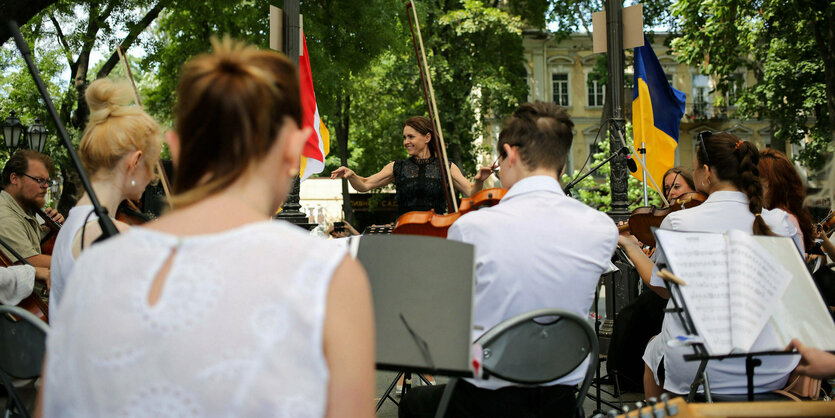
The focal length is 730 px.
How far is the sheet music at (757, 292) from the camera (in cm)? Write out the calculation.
Opposite edges: (746, 233), (746, 353)
Physical size ≈ 38.9 cm
Size in the image = 353 - 233 = 120 px
Depth = focal length × physical size / size in the image = 730 × 38.9 / 120 = 236.6 cm
